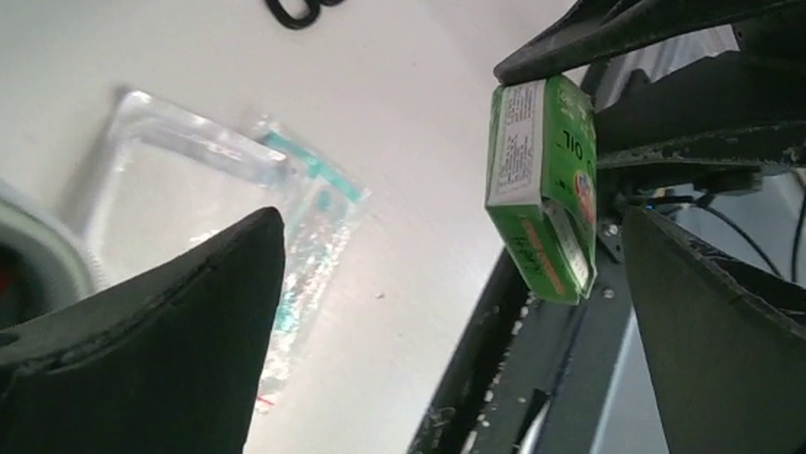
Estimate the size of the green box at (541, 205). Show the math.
Real span: about 5.8 cm
Edge pixels: (541, 80), (541, 297)
Span in the image = 297 - 80 = 217 px
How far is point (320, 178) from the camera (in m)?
0.35
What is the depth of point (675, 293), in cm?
11.4
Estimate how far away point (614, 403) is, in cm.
50.8
